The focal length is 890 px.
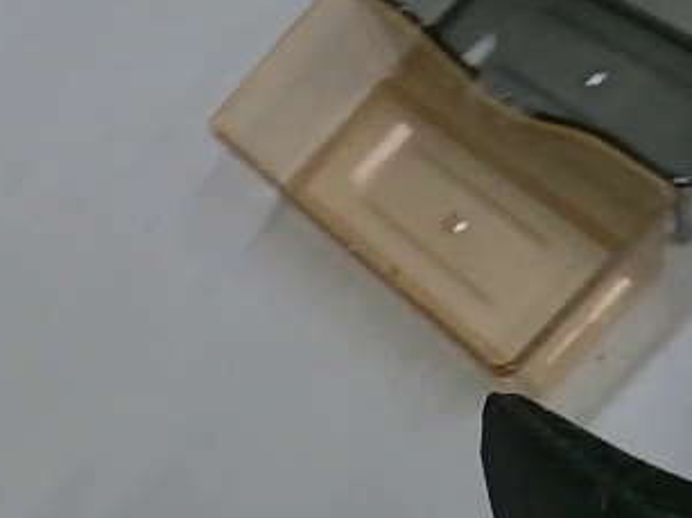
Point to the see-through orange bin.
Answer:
(466,204)

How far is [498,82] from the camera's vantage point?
1.287ft

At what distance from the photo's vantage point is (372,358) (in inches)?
14.47

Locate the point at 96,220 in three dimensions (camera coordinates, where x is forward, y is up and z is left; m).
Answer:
(0.442, 0.020, 0.127)

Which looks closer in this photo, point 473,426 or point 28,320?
point 473,426

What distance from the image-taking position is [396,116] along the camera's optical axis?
40.3 cm

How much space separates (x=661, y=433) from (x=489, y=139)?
0.131 metres

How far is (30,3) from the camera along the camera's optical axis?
51.6 cm

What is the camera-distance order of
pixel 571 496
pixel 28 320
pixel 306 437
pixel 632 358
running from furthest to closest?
1. pixel 28 320
2. pixel 306 437
3. pixel 632 358
4. pixel 571 496

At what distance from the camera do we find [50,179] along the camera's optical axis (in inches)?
18.22

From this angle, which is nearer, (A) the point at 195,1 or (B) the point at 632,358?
(B) the point at 632,358

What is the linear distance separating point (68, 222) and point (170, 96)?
3.30 inches

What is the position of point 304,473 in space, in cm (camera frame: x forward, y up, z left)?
(35.9, -8.8, 1.7)

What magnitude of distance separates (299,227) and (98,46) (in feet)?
0.578

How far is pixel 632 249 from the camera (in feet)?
0.948

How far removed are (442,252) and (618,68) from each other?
102mm

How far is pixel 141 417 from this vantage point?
39.3 cm

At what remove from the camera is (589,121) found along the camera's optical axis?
0.373 metres
